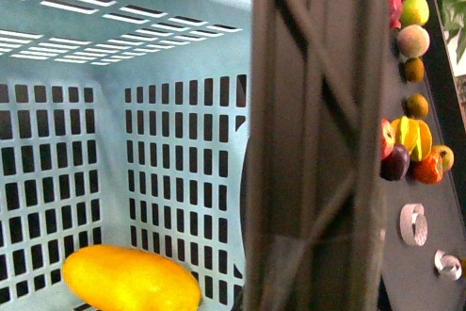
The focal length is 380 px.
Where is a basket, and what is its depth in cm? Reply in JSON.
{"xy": [44, 155], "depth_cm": 31.6}
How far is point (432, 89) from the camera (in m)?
1.141
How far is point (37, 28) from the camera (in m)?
0.207
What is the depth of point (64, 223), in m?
0.334
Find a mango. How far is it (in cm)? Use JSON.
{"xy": [133, 285], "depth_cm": 30.1}
